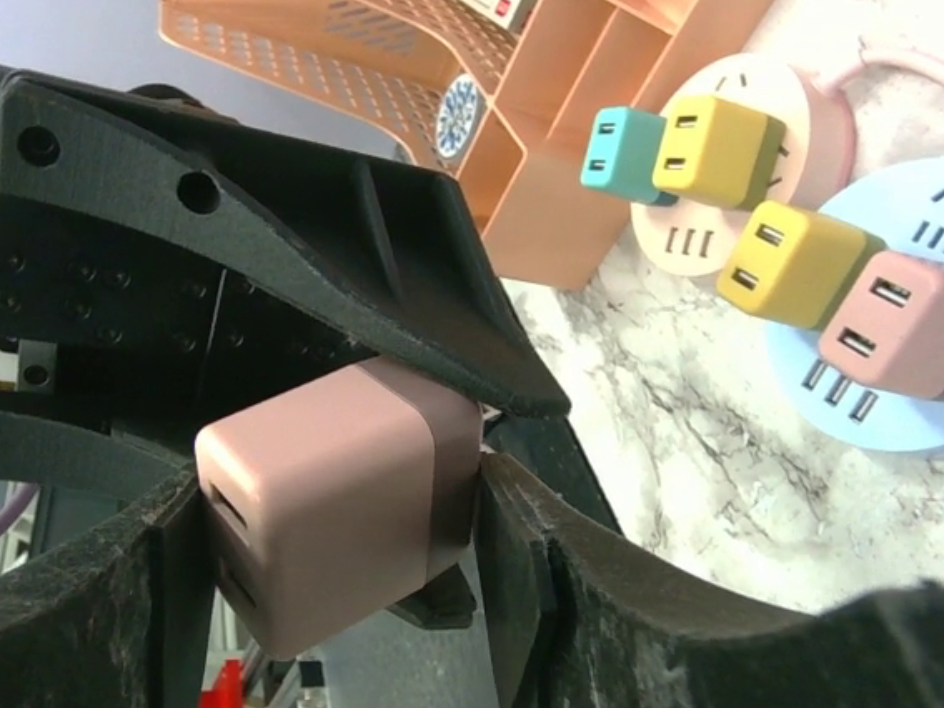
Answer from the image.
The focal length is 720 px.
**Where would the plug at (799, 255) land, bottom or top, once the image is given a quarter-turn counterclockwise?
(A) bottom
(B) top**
(B)

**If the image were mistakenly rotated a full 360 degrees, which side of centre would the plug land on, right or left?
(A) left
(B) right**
(B)

